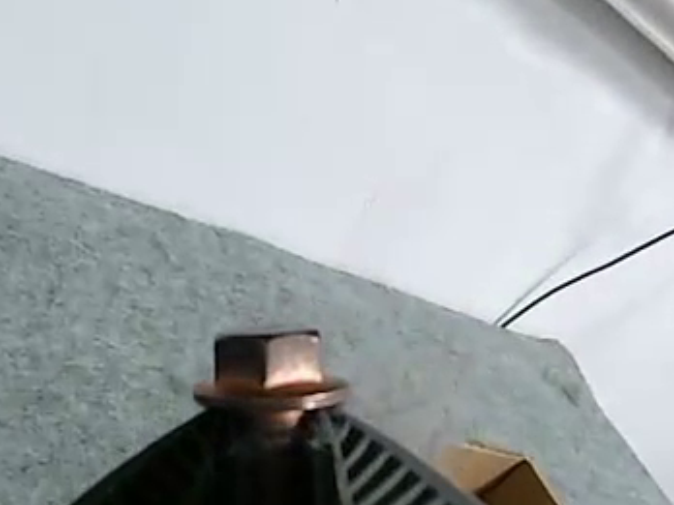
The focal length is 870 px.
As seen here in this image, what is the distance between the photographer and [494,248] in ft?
2.313

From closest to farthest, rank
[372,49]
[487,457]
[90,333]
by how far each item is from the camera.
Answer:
1. [90,333]
2. [487,457]
3. [372,49]

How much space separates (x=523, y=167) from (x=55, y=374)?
41.3 centimetres

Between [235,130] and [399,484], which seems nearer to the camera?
[399,484]

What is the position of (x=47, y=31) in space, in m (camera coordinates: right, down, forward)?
(-0.143, -0.109, 0.436)

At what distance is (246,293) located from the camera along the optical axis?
0.519 meters

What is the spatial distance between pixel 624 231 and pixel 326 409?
696 mm

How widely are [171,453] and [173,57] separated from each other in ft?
1.281

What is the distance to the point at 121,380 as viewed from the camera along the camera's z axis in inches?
14.84

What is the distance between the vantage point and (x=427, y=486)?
103 mm

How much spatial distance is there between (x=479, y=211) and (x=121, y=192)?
0.922ft

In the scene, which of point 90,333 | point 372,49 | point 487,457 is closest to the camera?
point 90,333

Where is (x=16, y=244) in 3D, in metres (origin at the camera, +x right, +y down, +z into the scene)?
(-0.150, -0.004, 0.406)

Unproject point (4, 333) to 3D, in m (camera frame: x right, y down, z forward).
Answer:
(-0.136, 0.033, 0.352)

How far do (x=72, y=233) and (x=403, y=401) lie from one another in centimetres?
22.8

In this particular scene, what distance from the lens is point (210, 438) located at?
0.116 m

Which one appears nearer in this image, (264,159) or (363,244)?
(264,159)

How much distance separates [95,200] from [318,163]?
15.0 cm

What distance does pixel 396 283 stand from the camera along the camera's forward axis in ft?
2.224

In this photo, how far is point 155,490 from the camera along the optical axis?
0.109m

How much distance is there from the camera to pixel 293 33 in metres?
0.501

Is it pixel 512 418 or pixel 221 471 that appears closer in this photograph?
pixel 221 471

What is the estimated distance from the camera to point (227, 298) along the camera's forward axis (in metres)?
0.500
